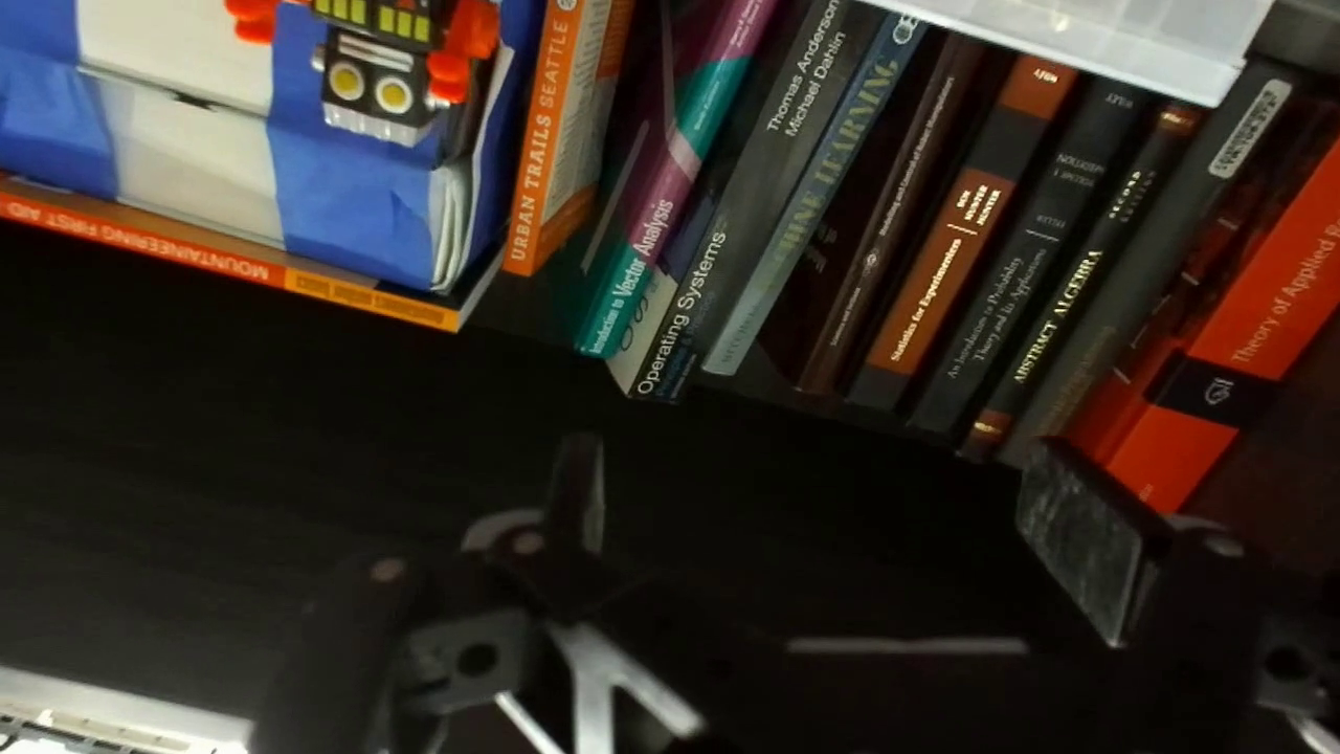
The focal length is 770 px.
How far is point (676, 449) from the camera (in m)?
0.549
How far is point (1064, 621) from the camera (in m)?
0.473
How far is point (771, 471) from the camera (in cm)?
55.7
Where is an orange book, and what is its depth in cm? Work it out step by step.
Position in the image: (1235, 386)
Endpoints: (1217, 304), (1295, 360)
Span in pixels = √((1295 - 1217)² + (360 - 304)²) = 96 px
Real span ≈ 4.7 cm
Depth = focal length · real span / span in pixels = 770 · 4.7 / 96 = 37.7 cm
